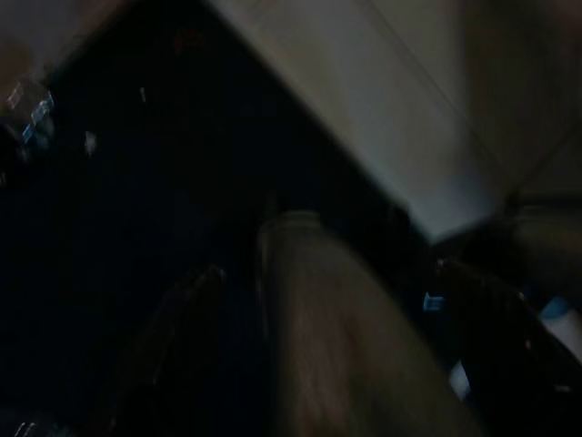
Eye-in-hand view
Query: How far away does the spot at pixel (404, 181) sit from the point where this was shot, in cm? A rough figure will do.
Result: 72 cm
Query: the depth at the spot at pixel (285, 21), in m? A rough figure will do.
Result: 0.61 m
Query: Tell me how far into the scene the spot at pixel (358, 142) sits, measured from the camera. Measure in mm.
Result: 671 mm
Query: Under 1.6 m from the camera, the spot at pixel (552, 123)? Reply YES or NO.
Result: YES
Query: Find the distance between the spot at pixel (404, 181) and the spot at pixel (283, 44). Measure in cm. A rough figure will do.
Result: 33 cm
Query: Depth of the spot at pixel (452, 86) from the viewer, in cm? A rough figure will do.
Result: 73 cm
